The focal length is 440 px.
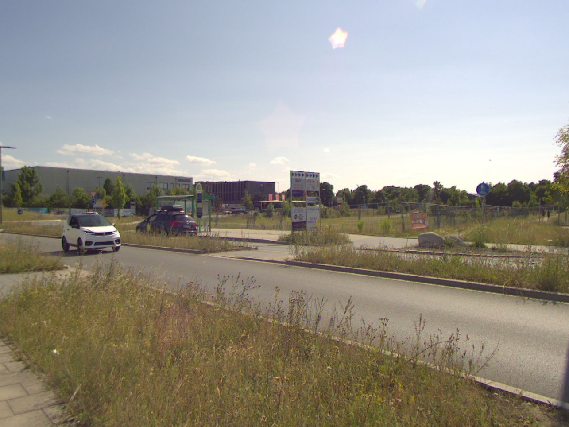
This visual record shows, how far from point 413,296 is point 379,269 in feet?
8.20

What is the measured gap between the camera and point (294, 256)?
12.3 meters

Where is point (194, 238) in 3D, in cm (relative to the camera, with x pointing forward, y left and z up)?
(1637, 345, -94)

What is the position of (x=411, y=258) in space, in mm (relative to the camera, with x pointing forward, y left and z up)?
(10662, -2986, -1034)

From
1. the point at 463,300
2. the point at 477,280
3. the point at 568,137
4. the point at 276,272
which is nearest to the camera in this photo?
the point at 463,300

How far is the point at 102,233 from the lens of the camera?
1669cm

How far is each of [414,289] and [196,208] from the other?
22084mm

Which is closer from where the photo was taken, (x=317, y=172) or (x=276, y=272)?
(x=276, y=272)

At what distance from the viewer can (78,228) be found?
16.2m

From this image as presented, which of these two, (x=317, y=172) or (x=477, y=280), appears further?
(x=317, y=172)

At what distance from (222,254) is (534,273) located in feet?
27.6

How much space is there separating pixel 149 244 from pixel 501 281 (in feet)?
43.0

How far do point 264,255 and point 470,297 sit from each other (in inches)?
256

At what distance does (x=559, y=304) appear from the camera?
7.17 m

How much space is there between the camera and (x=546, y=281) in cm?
814

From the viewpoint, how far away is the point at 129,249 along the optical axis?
52.6ft

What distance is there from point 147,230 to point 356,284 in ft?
46.9

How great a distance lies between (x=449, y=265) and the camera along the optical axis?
964 cm

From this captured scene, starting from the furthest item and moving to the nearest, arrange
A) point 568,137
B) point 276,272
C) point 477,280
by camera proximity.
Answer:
1. point 568,137
2. point 276,272
3. point 477,280

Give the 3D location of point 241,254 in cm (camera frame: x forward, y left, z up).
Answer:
(1355, 135, -122)

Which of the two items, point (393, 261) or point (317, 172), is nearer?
point (393, 261)

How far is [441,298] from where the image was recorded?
7.41 metres

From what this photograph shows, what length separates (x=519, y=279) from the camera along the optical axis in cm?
843
